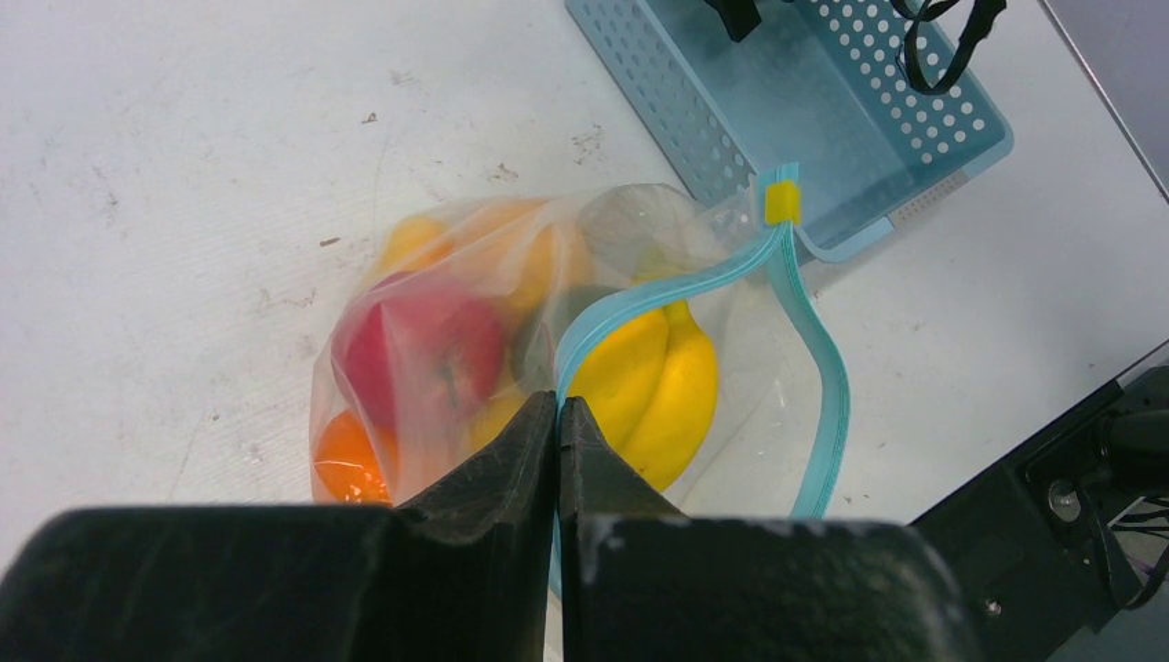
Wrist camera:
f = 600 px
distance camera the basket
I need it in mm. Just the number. 488
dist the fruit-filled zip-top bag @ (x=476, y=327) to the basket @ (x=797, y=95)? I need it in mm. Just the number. 374
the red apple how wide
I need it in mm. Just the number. 72
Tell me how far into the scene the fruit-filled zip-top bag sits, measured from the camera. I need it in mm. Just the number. 260
